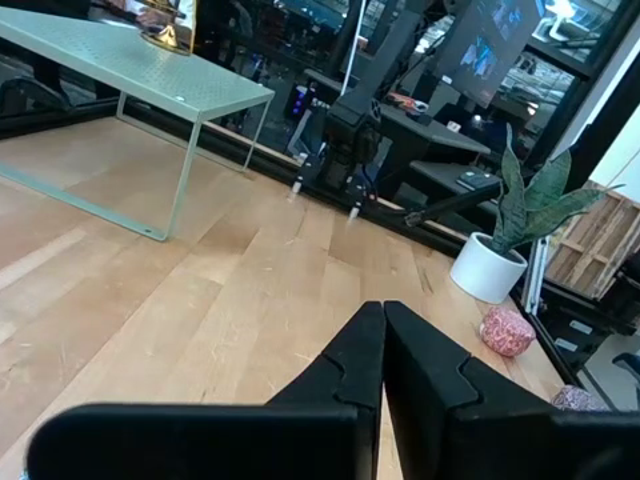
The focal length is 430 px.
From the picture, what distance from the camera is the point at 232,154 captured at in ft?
2.426

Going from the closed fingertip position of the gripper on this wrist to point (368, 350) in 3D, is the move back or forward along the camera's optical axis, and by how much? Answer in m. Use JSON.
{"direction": "back", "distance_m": 0.033}

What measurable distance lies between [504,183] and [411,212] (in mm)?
179

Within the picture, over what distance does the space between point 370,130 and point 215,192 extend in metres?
0.277

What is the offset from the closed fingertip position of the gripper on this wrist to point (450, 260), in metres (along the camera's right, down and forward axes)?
(0.213, 0.016, 0.637)

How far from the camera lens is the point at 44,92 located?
566 millimetres

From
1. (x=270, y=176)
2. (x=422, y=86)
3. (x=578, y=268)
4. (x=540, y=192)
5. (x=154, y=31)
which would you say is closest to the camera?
(x=154, y=31)

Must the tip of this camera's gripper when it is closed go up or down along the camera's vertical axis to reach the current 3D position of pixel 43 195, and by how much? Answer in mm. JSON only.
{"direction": "up", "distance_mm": 63}

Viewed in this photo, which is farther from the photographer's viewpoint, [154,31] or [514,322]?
[154,31]

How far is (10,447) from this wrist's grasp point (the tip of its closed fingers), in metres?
0.214

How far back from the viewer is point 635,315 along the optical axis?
2.422ft

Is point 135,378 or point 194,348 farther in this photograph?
point 194,348

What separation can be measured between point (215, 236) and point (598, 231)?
1549 millimetres

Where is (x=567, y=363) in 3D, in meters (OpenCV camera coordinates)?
(0.331, 0.165, 0.556)

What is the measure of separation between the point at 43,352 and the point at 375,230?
0.533 m

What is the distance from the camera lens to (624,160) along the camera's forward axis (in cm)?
158.9

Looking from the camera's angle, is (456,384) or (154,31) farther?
(154,31)

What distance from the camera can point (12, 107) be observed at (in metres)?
0.530

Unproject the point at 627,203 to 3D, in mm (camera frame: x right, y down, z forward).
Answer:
(1109, -133, 1495)

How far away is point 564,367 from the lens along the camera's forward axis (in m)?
0.545

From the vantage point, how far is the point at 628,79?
26.94 inches

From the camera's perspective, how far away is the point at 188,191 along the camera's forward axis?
0.562 metres

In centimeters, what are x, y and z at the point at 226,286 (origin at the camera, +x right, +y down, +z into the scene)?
(-8.8, 4.3, 41.0)

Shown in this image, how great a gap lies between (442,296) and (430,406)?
0.552 meters

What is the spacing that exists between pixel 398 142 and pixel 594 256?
0.945 metres

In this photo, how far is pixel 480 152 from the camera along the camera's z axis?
4.764ft

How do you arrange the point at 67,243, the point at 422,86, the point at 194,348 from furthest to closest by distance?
1. the point at 422,86
2. the point at 67,243
3. the point at 194,348
